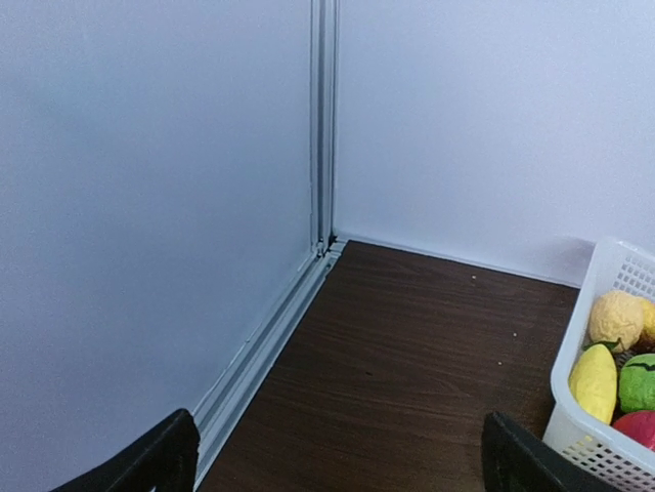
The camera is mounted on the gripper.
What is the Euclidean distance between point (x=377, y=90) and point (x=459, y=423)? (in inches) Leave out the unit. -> 16.9
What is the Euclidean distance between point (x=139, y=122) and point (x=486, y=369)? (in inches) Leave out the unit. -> 15.2
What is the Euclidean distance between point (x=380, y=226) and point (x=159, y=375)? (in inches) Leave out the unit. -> 15.9
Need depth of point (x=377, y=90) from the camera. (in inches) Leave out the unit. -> 17.7
